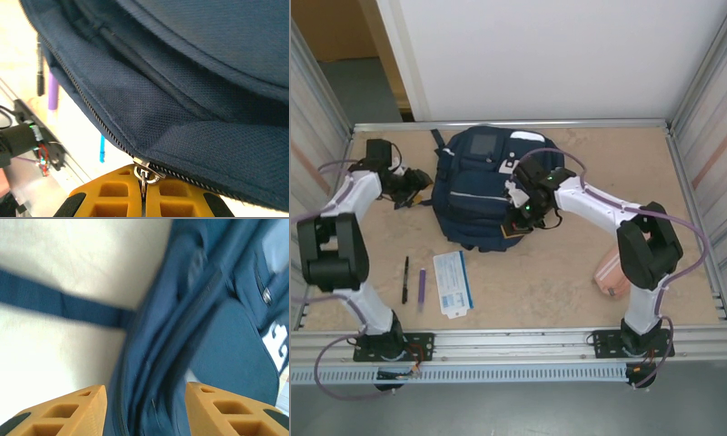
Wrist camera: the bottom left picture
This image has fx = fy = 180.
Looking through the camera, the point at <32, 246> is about 12.4 cm away.
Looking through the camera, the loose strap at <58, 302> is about 14.4 cm away.
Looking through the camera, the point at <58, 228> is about 13.0 cm away.
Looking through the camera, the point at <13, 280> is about 12.4 cm away.
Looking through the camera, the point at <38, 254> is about 12.7 cm away.
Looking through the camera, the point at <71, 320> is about 15.4 cm away.
